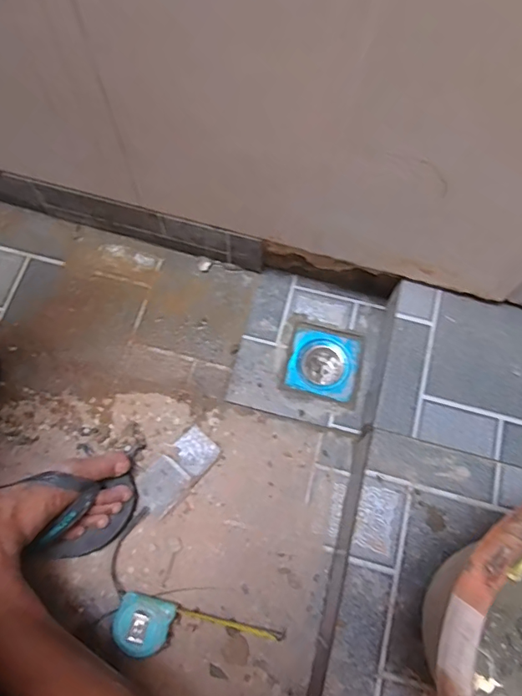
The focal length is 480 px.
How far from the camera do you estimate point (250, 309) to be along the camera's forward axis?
0.726 meters

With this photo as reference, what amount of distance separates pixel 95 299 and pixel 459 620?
0.615 metres

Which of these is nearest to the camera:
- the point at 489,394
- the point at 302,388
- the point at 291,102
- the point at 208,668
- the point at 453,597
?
the point at 453,597

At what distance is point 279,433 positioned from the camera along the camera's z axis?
26.00 inches

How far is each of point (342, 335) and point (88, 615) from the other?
509mm

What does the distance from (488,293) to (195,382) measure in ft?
1.349

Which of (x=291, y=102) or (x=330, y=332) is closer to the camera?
(x=291, y=102)

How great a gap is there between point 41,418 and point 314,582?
0.428 meters

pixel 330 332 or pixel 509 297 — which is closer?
pixel 509 297

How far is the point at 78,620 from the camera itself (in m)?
0.568

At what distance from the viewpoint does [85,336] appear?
69.9 centimetres

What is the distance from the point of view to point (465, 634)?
336 mm

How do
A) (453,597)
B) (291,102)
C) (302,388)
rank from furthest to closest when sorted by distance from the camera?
1. (302,388)
2. (291,102)
3. (453,597)

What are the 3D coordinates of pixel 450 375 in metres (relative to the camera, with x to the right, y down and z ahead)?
(0.240, 0.035, 0.610)

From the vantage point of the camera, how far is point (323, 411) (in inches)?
26.65

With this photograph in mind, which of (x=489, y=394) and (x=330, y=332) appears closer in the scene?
(x=489, y=394)

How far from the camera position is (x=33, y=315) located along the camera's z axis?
70.8cm

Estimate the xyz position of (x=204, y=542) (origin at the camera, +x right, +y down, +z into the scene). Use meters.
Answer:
(-0.074, 0.254, 0.608)

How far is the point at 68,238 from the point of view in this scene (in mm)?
752

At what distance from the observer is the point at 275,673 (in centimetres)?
55.3

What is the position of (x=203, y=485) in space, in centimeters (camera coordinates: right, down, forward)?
(-7.7, 18.5, 62.9)

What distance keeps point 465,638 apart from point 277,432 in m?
0.359

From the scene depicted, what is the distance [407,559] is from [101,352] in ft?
1.598
